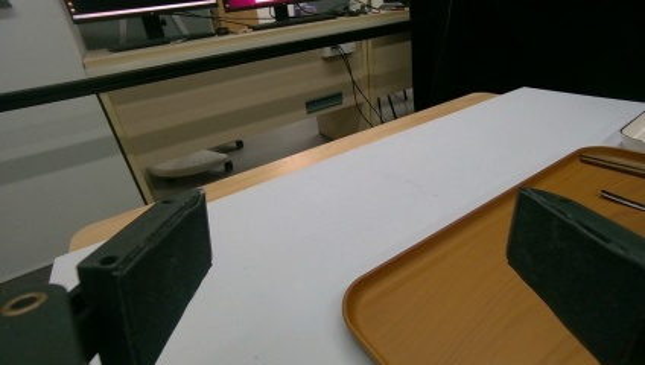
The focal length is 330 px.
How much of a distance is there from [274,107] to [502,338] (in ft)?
4.57

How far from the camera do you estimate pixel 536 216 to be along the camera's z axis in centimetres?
8.4

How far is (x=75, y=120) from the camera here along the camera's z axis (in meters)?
1.10

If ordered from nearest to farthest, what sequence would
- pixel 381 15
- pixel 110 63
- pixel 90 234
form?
pixel 90 234, pixel 110 63, pixel 381 15

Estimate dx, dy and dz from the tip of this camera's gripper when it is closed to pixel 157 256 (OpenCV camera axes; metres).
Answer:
(-0.044, 0.008, -0.045)

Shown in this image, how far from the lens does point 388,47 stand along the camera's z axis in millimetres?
1622

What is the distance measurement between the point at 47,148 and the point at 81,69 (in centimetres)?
28.4

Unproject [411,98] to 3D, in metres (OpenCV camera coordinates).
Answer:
(0.511, -0.490, 1.911)

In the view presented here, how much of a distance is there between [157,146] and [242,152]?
825 millimetres

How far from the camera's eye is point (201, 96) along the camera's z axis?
1307 mm

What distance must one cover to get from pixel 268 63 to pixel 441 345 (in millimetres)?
1360

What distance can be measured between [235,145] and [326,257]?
2.01 meters

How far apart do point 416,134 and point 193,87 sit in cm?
104.6

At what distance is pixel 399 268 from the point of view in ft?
0.84

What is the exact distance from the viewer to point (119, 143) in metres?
1.20

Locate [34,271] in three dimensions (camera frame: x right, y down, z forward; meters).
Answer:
(-1.043, 0.321, 1.182)

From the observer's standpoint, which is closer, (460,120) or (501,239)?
(501,239)

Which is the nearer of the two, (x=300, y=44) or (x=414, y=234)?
(x=414, y=234)

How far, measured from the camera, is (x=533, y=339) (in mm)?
197

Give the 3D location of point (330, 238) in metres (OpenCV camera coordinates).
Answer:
(0.007, 0.052, 0.311)

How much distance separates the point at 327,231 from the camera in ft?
1.05

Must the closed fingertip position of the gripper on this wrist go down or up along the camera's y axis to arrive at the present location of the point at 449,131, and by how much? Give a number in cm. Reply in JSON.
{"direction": "up", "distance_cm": 8.6}

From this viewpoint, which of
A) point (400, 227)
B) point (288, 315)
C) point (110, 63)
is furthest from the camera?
point (110, 63)

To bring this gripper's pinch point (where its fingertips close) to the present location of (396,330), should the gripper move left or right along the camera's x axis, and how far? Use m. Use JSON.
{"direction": "right", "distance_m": 0.038}

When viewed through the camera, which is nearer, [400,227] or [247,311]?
[247,311]

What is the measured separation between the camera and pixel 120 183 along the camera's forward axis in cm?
123.3

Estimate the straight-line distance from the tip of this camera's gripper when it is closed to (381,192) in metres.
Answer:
0.26
